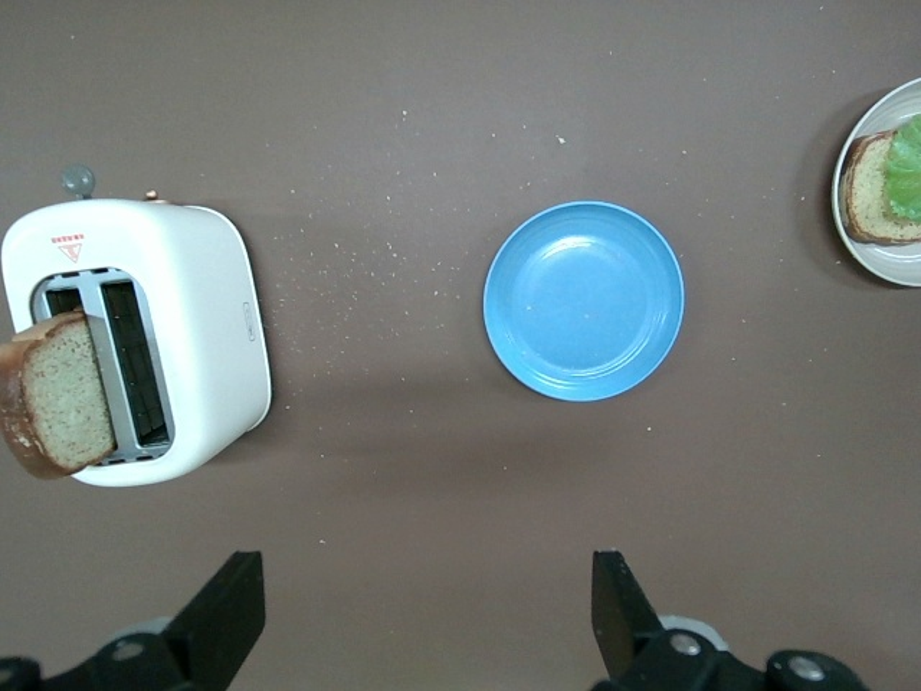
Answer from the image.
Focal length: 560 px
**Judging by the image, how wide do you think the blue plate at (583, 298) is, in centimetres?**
19.7 centimetres.

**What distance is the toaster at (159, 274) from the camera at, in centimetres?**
40.9 centimetres.

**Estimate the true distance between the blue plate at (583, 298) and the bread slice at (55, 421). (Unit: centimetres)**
45.2 centimetres.

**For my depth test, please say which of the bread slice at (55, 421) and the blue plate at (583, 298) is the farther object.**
The blue plate.

